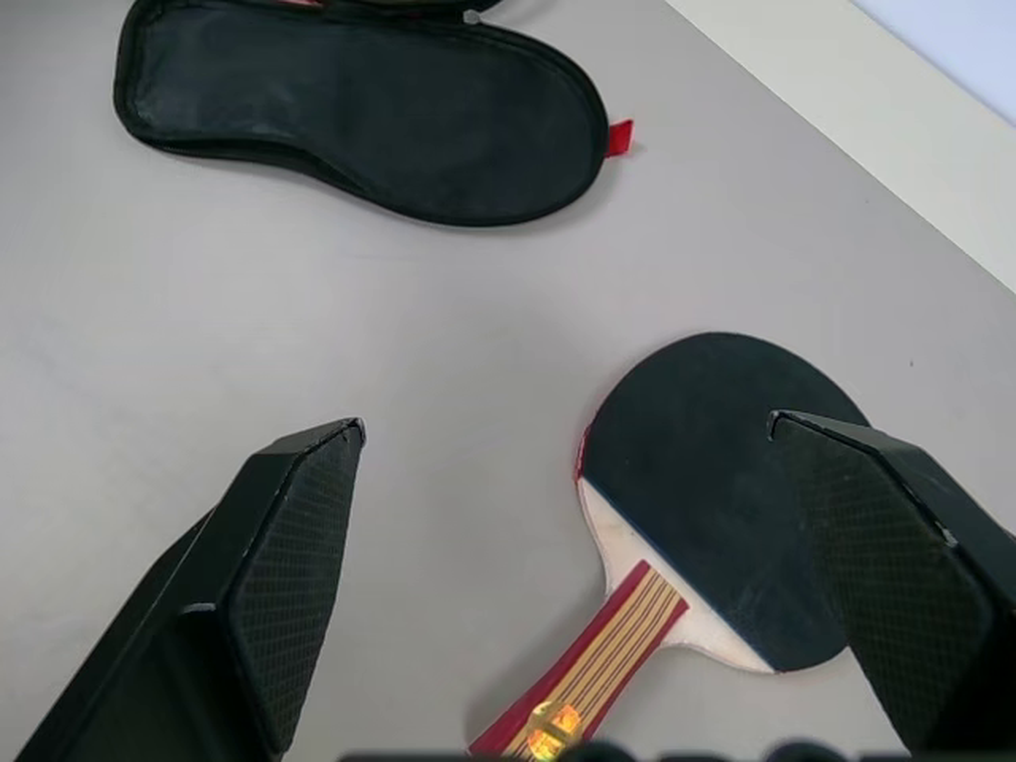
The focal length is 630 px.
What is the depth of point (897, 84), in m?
0.441
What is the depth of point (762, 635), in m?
0.260
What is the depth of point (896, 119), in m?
0.442
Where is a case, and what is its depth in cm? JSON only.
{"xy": [351, 119], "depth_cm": 33.2}
